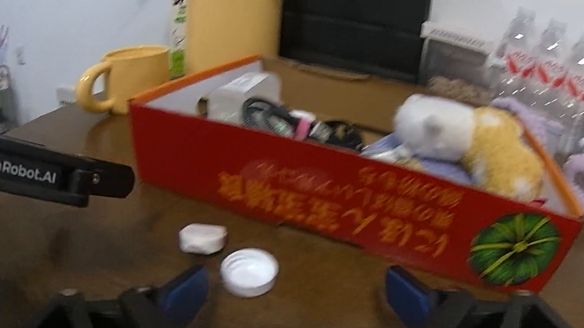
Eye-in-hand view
The real width of the white bottle cap seen at (248, 271) is roughly 32 millimeters.
From where the picture was taken, the white bottle cap seen at (248, 271) is about 186 millimeters away.
Measured from the camera, the cardboard box is 193 millimeters away.
